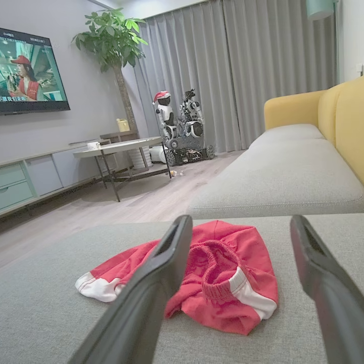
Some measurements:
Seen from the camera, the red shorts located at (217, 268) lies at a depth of 28.4 centimeters.
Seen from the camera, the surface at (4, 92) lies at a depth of 245.7 centimeters.
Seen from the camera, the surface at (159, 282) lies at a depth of 7.9 centimeters.
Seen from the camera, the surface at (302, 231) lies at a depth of 8.6 centimeters.
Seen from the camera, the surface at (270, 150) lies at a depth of 126.3 centimeters.
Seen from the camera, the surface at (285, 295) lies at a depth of 25.8 centimeters.
